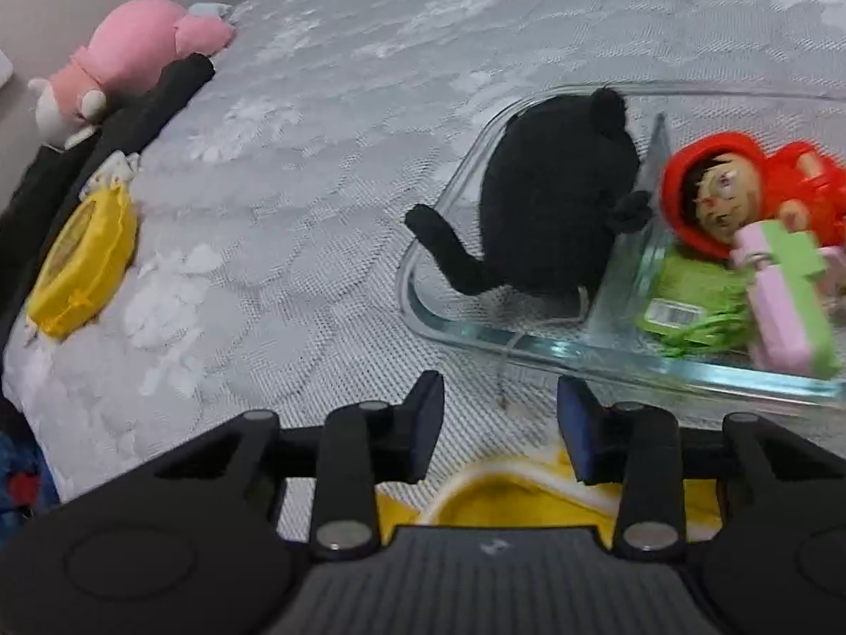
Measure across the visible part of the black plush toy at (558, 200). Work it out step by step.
Actual size ~ 9.3 cm
Edges: (457, 291), (630, 137)
Apparent size = sqrt((630 - 457)**2 + (291 - 137)**2) = 232 px
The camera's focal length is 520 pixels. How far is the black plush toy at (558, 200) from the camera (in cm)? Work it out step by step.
Depth = focal length * actual size / apparent size = 520 * 9.3 / 232 = 20.8 cm
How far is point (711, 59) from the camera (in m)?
0.296
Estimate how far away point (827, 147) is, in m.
0.220
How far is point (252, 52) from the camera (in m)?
0.728
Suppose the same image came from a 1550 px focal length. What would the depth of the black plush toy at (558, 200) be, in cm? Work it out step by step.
Depth = focal length * actual size / apparent size = 1550 * 9.3 / 232 = 62.1 cm
